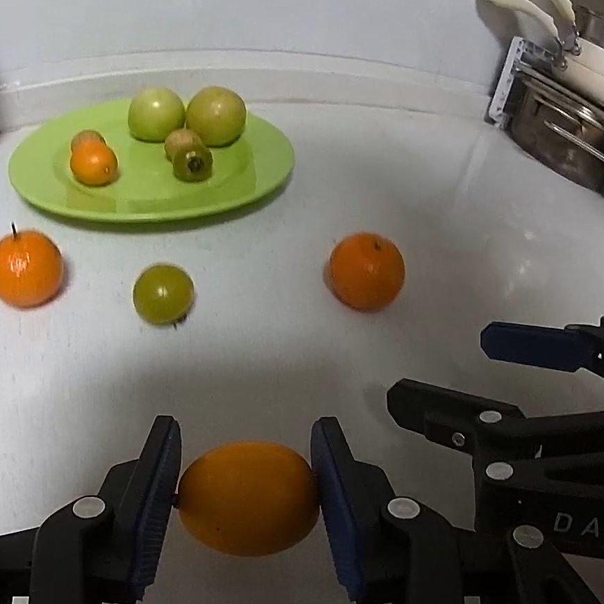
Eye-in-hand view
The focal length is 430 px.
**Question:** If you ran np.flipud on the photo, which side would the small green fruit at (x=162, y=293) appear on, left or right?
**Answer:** left

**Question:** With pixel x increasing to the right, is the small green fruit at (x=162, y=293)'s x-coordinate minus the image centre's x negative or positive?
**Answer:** negative

